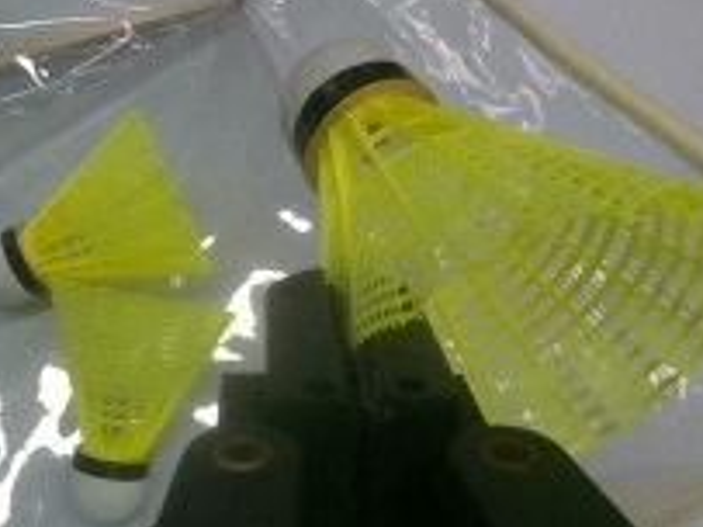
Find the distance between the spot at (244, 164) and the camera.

roughly 31.4 centimetres

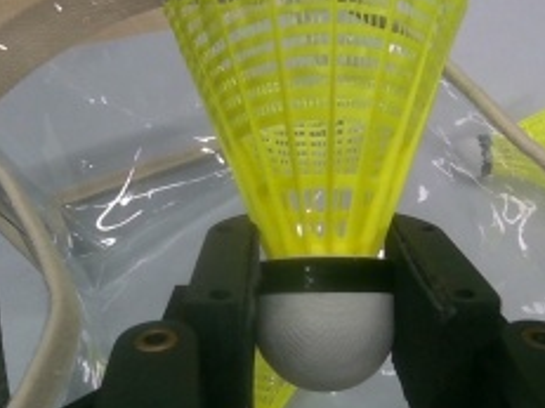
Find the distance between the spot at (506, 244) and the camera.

roughly 33.5 centimetres

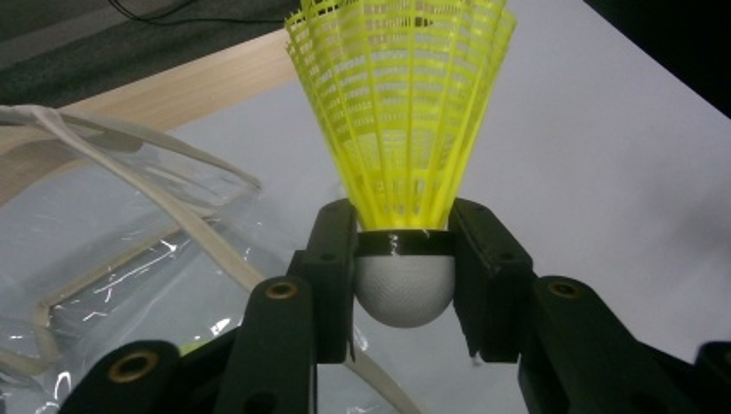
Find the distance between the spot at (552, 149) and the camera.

roughly 43.7 centimetres

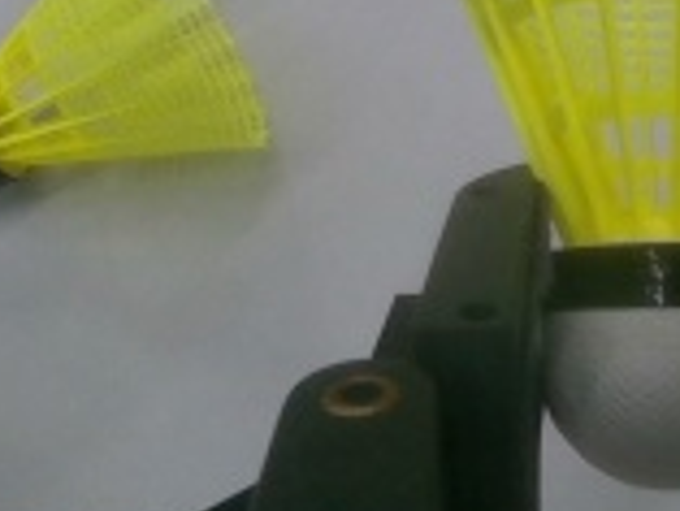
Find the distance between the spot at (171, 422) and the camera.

roughly 23.8 centimetres

